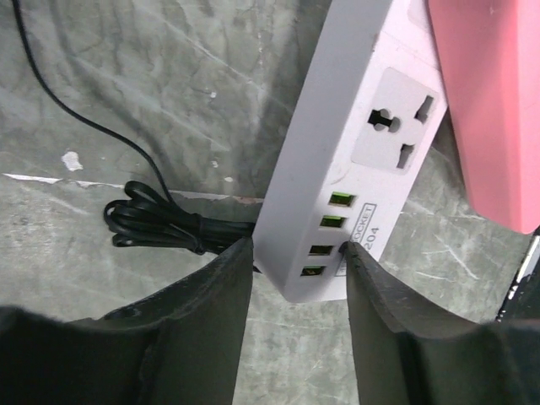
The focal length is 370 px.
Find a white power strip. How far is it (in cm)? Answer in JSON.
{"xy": [372, 105], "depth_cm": 12.3}
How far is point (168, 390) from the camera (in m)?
0.06
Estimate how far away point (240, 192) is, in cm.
16.5
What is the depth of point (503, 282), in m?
0.24
